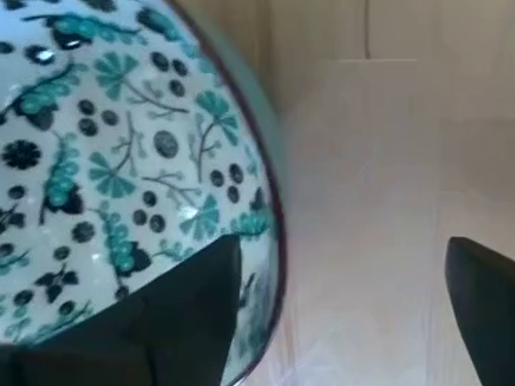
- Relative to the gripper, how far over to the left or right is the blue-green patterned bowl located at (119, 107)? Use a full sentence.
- Measured sideways from the fingers, the position of the blue-green patterned bowl located at (119, 107) is 6.5 cm to the left.
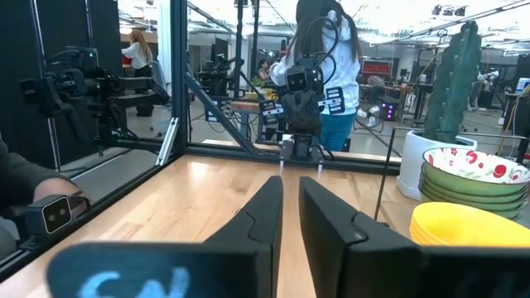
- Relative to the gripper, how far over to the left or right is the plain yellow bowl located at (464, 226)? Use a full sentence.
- Measured sideways from the fingers, the position of the plain yellow bowl located at (464, 226) is 22.8 cm to the right.
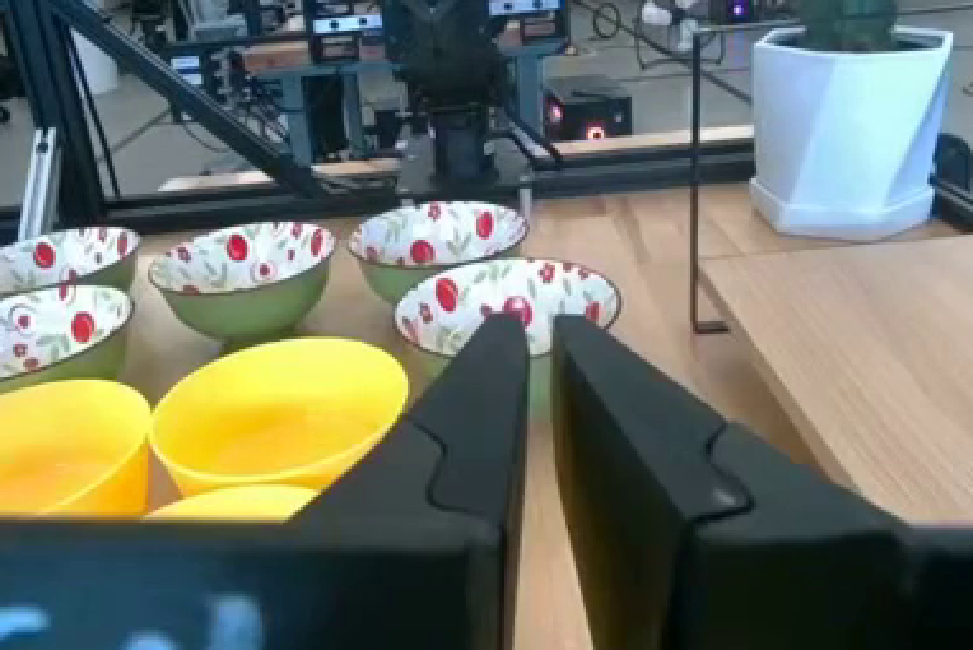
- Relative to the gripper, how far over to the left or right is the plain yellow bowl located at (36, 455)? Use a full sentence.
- Measured sideways from the fingers, the position of the plain yellow bowl located at (36, 455) is 23.8 cm to the left.
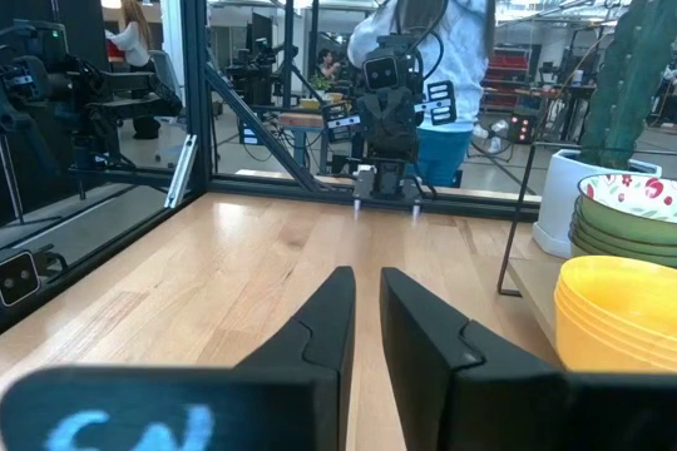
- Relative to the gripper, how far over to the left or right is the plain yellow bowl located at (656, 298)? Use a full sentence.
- Measured sideways from the fingers, the position of the plain yellow bowl located at (656, 298) is 24.2 cm to the right.
